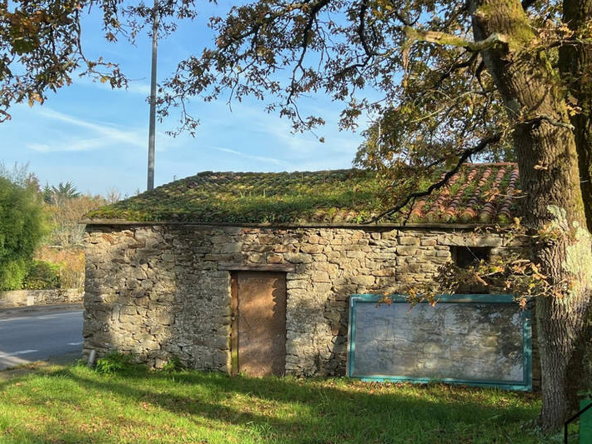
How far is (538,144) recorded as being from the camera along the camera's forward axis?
494 cm

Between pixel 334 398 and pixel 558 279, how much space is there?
14.1 ft

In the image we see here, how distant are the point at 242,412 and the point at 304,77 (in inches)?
196

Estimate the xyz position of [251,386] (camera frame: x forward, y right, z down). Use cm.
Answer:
(913, -75, 277)

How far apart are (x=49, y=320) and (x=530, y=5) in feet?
60.1

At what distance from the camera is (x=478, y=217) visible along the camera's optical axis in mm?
9289

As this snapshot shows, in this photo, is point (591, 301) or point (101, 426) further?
point (101, 426)

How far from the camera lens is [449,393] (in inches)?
341

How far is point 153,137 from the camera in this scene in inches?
608

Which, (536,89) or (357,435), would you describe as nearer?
(536,89)

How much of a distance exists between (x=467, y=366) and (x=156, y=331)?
231 inches

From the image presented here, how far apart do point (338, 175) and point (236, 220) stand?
11.4 feet

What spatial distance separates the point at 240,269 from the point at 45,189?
50306mm

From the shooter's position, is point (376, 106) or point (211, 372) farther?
point (211, 372)

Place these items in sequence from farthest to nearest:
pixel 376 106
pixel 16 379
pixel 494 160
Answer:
1. pixel 16 379
2. pixel 494 160
3. pixel 376 106

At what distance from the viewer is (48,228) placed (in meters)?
24.1

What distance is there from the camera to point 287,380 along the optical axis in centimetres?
973

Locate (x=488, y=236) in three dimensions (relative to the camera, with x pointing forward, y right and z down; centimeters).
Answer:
(926, 318, 24)

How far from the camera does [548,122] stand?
4.86 m

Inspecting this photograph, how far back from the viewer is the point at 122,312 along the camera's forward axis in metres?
11.0

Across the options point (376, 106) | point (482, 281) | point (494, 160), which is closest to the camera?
point (482, 281)

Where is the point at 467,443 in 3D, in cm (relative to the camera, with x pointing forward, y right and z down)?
(552, 171, 222)

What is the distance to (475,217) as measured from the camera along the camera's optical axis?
929cm
